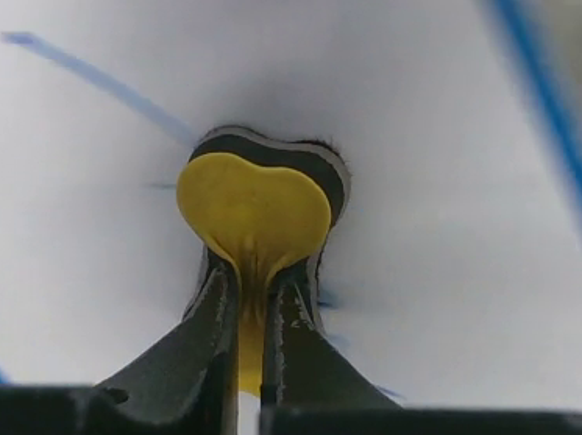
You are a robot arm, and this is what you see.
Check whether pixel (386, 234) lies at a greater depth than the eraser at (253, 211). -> yes
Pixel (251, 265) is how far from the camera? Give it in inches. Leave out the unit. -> 5.3
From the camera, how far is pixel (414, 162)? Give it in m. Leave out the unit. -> 0.147
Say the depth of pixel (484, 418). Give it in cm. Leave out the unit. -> 3.3
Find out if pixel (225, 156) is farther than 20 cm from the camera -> no
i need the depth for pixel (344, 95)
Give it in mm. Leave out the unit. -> 142
